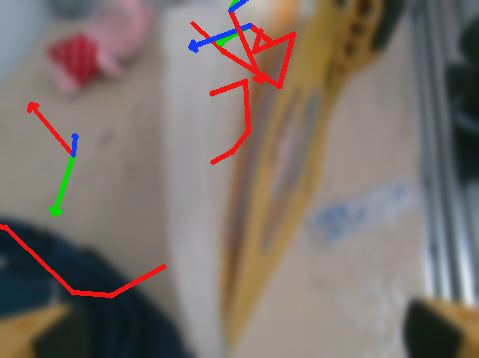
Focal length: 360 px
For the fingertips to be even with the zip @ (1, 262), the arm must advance 0.244 metres.
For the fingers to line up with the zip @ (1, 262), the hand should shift 0.262 metres left.
